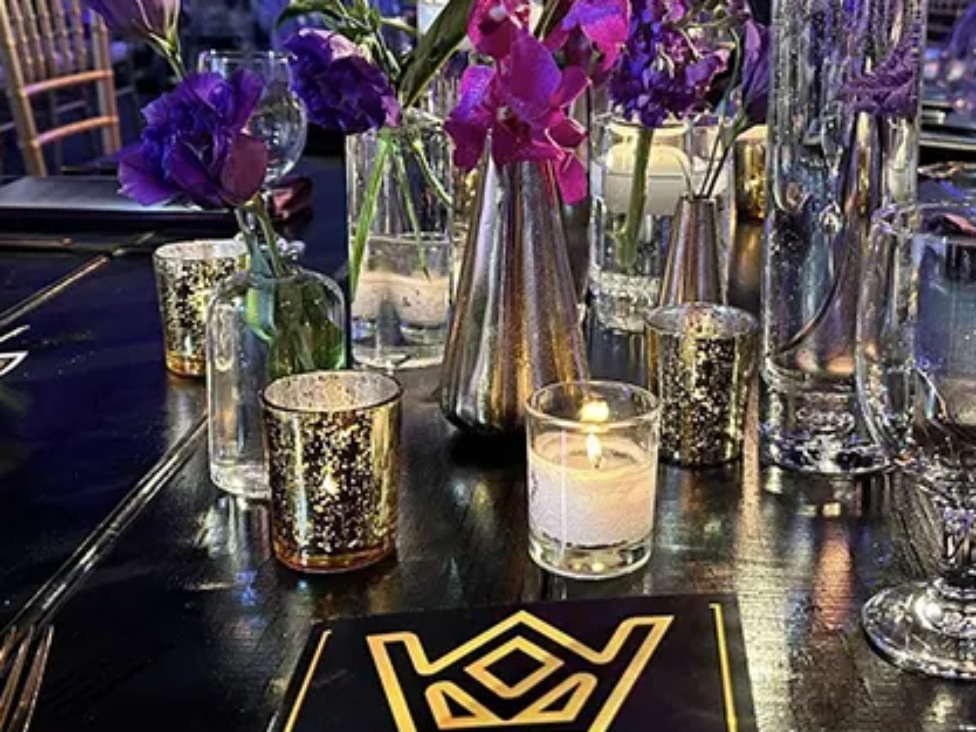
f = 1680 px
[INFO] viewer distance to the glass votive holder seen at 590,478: 58.0 centimeters
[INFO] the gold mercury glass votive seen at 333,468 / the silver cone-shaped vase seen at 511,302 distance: 12.8 centimeters
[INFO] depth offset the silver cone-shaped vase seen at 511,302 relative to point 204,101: 10.8 centimeters
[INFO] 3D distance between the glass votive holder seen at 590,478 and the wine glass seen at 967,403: 13.1 centimeters
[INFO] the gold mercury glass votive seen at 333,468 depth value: 57.5 centimeters
